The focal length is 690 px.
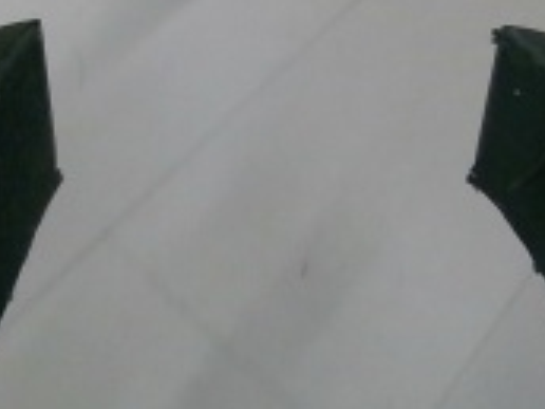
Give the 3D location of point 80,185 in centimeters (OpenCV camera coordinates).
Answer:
(-5.4, -0.5, 19.2)

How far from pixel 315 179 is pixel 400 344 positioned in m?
0.05

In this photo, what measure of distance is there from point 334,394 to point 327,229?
43 millimetres

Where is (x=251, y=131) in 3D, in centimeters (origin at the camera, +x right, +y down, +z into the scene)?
(-0.6, -2.2, 20.3)

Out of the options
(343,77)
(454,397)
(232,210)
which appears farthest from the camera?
(343,77)

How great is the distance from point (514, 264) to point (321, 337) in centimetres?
5.5

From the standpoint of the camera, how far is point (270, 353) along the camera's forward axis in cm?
17.4

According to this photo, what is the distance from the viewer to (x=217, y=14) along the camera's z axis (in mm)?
221

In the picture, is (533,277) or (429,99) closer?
(533,277)

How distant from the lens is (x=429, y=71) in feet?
0.70

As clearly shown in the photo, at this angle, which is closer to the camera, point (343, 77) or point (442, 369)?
point (442, 369)

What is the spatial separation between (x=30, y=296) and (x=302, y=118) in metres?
0.09

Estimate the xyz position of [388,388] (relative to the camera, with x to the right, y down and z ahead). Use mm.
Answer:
(27, 43, 171)

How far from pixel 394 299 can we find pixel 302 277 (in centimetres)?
2.4

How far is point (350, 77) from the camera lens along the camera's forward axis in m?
0.21

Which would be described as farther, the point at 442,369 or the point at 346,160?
the point at 346,160

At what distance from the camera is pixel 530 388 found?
17.3 centimetres

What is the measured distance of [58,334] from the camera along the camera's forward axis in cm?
17.3

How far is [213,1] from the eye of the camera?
0.22 meters

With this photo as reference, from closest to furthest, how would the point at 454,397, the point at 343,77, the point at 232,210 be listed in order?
the point at 454,397, the point at 232,210, the point at 343,77

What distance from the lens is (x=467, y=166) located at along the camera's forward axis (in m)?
0.20

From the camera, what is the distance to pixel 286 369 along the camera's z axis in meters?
0.17

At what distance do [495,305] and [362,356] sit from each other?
0.120ft
